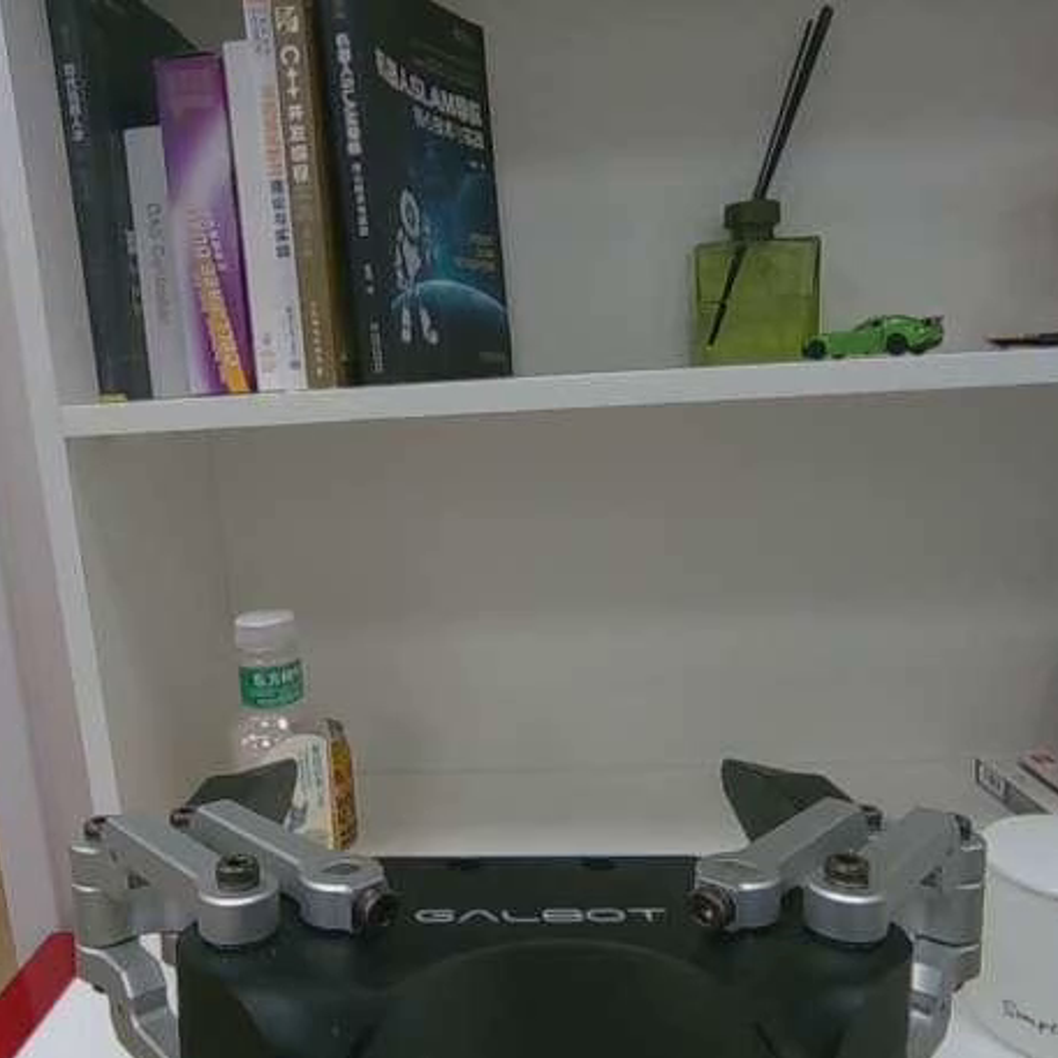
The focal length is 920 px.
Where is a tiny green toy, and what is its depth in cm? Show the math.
Position in the image: (876, 339)
Edges: (808, 340), (944, 332)
Span in the image = √((944 - 808)² + (340 - 332)²) = 136 px
True span ≈ 7.3 cm
Distance = focal length × true span / span in the image = 920 × 7.3 / 136 = 49.4 cm
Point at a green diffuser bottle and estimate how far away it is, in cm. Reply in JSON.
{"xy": [755, 290], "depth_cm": 64.2}
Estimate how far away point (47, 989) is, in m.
0.71
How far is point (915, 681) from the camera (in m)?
0.73
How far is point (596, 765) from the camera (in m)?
0.76
